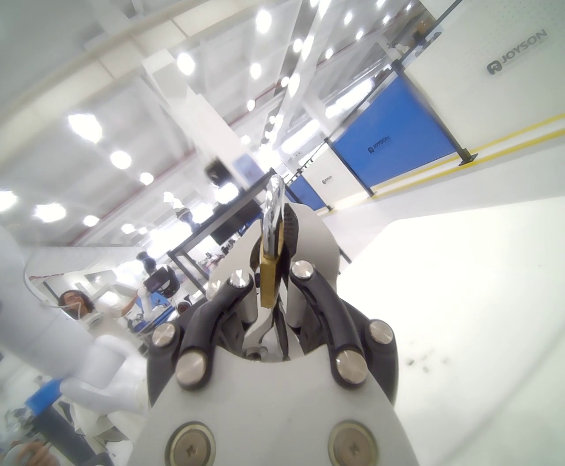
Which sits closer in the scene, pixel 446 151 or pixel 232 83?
pixel 446 151

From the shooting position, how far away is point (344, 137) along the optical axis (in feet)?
9.711

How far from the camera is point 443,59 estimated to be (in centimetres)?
157.1

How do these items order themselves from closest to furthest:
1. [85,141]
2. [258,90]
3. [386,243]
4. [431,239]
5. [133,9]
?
[431,239] < [386,243] < [133,9] < [85,141] < [258,90]

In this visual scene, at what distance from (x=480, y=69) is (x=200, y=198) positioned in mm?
5501

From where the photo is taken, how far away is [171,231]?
5696 mm

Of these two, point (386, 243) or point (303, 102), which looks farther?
point (303, 102)

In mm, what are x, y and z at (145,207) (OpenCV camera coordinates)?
(-3136, -365, 4816)

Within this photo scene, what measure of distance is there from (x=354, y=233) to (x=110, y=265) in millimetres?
5618

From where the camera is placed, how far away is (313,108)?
5021 mm

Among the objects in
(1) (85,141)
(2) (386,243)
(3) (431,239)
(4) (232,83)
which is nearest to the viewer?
(3) (431,239)

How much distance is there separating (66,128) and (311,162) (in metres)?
3.473

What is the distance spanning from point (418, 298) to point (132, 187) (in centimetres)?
503.1

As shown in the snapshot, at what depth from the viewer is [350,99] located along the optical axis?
5089 mm

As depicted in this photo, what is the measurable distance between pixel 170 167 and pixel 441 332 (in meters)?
5.012

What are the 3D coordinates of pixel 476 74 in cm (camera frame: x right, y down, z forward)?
(148.4, -112.9, 148.1)

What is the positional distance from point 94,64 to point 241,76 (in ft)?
7.152

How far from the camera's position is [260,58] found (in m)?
3.428

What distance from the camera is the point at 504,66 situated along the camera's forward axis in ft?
4.321

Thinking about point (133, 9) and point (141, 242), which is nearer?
point (133, 9)

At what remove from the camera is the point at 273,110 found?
16.538 feet

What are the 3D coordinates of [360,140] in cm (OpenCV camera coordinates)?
(105.4, -110.8, 280.1)

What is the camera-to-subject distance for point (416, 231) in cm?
55.6
